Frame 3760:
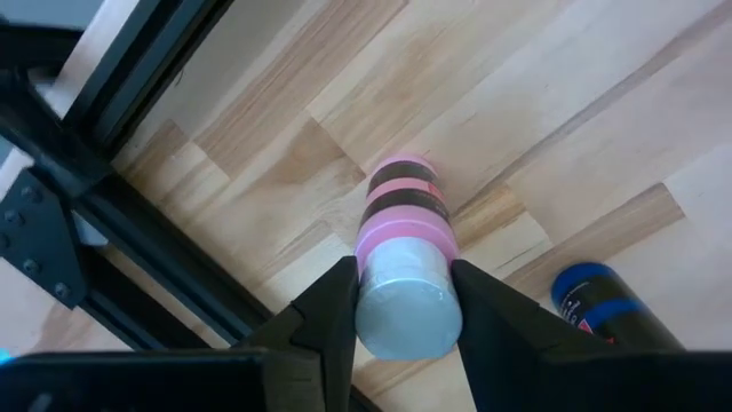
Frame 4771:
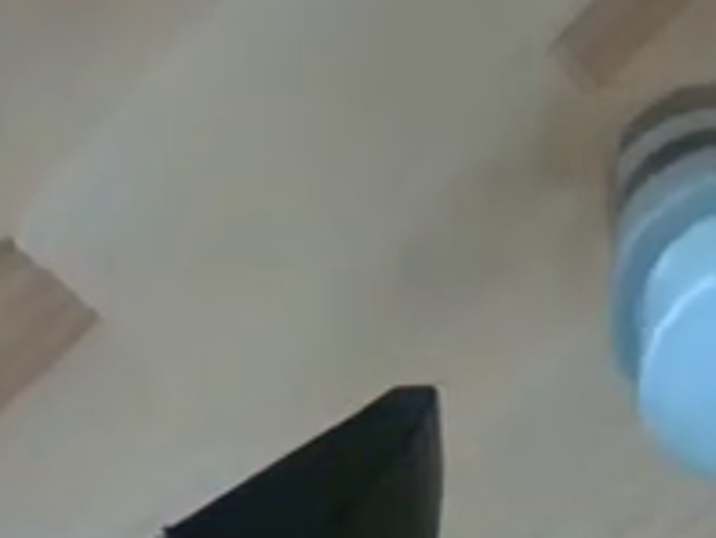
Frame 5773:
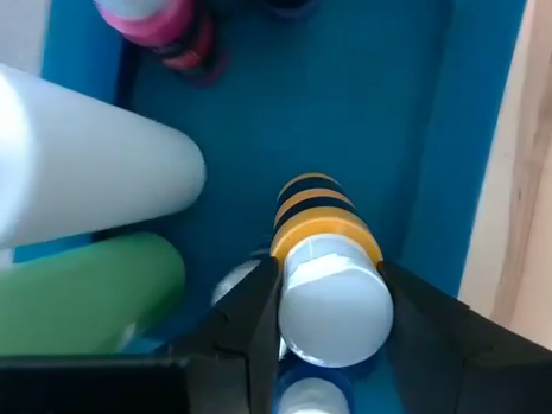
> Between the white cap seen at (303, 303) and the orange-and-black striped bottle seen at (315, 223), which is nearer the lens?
The white cap
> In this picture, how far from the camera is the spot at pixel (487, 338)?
61 mm
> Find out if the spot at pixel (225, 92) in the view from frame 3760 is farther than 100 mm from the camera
Yes
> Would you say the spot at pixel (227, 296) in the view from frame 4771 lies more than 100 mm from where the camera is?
Yes
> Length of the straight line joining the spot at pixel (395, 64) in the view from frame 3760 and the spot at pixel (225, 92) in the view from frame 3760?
81 mm
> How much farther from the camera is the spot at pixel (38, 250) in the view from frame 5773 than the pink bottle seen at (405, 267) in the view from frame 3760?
89 mm
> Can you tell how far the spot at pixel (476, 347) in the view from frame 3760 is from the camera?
83 mm
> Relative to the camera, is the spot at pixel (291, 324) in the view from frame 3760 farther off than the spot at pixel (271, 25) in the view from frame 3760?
No
